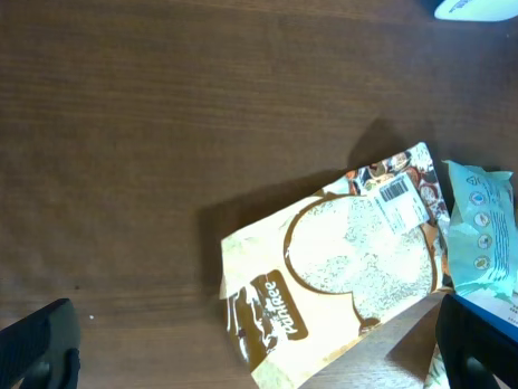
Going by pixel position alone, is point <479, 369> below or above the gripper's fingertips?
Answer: below
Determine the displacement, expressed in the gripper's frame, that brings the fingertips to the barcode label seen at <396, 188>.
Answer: right 12.5 cm, down 7.4 cm, forward 22.8 cm
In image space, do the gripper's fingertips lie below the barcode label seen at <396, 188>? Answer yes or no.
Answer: yes
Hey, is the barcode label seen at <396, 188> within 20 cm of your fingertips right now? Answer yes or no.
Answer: no
